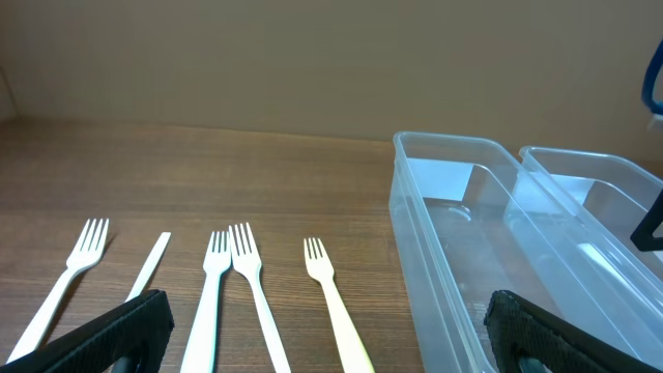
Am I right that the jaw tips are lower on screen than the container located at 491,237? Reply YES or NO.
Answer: YES.
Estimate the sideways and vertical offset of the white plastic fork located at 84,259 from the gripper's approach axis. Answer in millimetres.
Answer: Move the gripper 239 mm left and 132 mm down.
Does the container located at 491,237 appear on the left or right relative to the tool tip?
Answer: Should be right.
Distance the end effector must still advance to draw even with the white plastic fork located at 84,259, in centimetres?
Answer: Approximately 18.7 cm.
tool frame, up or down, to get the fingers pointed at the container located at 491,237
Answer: In the end effector's frame, pointing straight at the container located at 491,237 requires the gripper to move down.
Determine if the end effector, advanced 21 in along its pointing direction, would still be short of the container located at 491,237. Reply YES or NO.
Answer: NO
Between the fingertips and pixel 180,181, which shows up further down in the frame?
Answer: In the frame, the fingertips appear further down.
